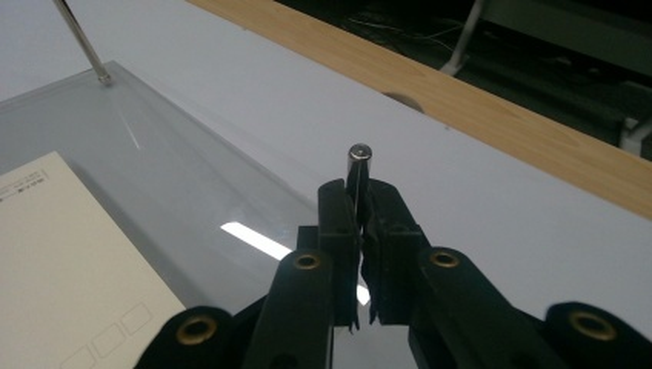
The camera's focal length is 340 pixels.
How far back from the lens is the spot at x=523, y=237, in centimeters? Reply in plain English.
Close to 19.6 centimetres.
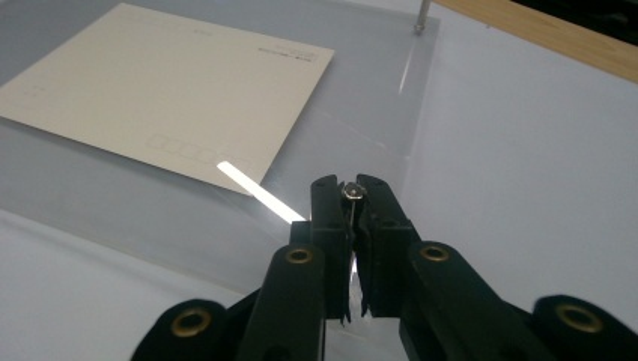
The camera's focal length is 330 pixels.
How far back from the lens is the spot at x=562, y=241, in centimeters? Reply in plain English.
Close to 17.0 centimetres.
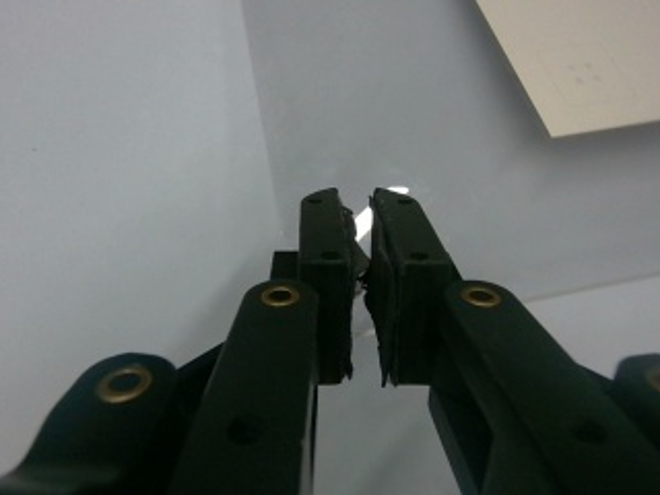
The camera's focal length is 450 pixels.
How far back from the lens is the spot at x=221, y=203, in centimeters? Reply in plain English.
Close to 14.5 centimetres.
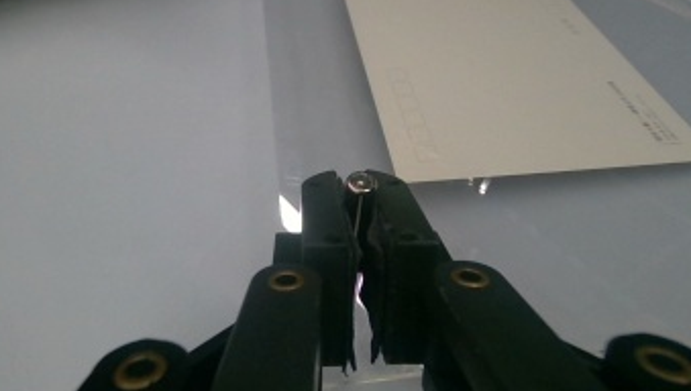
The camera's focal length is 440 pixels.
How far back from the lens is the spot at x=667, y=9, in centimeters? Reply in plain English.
Close to 27.2 centimetres.
